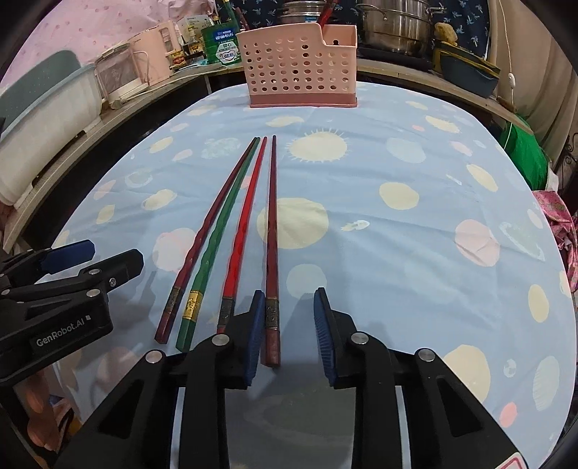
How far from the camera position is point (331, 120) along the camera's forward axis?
0.878ft

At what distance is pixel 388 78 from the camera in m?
0.456

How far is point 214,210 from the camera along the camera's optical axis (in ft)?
0.596

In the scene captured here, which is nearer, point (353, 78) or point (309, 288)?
point (309, 288)

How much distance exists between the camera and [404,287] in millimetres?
125

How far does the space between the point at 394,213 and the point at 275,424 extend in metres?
0.164

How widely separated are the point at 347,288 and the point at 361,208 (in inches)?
2.73

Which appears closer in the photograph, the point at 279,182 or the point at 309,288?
the point at 309,288

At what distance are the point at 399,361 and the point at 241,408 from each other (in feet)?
0.274

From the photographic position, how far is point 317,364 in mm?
106

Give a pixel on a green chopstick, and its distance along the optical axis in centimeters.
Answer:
[220, 231], 16.7 centimeters

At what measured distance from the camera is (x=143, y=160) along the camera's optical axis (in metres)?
0.277

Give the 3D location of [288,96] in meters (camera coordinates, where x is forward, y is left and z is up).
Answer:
(0.313, 0.003, 0.242)

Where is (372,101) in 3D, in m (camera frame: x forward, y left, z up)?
(0.318, -0.144, 0.247)

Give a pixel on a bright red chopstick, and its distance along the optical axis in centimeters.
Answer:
[245,224], 16.8 centimeters

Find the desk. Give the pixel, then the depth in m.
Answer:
[415,252], 0.138 m

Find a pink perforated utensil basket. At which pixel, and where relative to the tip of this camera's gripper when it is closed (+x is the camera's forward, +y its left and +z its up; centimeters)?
(299, 68), offset (13.9, -1.3, 30.4)

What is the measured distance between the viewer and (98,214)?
0.213m

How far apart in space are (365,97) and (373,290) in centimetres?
37.4

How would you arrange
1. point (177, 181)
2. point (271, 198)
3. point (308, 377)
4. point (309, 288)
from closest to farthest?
1. point (308, 377)
2. point (309, 288)
3. point (271, 198)
4. point (177, 181)

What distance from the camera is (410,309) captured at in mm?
116
